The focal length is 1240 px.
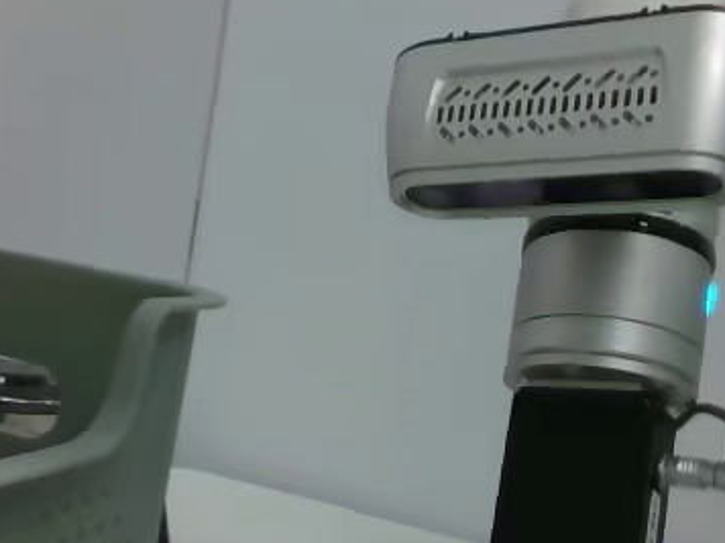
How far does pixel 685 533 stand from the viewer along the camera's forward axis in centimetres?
89.2

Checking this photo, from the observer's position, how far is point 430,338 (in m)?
0.952

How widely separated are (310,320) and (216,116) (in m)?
0.183

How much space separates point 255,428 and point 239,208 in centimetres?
17.8

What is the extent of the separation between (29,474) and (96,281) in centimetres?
14.7

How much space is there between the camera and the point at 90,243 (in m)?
0.844

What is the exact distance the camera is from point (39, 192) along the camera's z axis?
2.541ft

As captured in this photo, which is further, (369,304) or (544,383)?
(369,304)

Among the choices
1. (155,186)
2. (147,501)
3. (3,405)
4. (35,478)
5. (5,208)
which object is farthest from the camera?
(155,186)

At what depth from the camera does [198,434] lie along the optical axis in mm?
1004

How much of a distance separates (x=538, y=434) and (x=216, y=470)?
67.4cm

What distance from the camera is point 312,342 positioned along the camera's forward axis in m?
0.978

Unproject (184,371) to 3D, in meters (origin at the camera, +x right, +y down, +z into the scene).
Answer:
(-0.053, 0.030, 0.369)

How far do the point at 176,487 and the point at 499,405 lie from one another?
25.1 centimetres

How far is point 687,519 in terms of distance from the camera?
35.10 inches

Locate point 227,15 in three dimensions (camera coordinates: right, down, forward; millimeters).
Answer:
(-109, -205, 1003)

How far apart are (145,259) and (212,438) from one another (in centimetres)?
16.7

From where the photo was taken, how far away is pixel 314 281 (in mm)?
980

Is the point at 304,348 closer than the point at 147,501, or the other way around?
the point at 147,501

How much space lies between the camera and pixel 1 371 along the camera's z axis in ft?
1.981

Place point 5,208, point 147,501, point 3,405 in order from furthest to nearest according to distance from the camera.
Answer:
point 5,208 → point 3,405 → point 147,501

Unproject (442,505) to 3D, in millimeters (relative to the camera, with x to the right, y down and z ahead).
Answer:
(61, 179, 944)

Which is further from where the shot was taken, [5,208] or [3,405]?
[5,208]
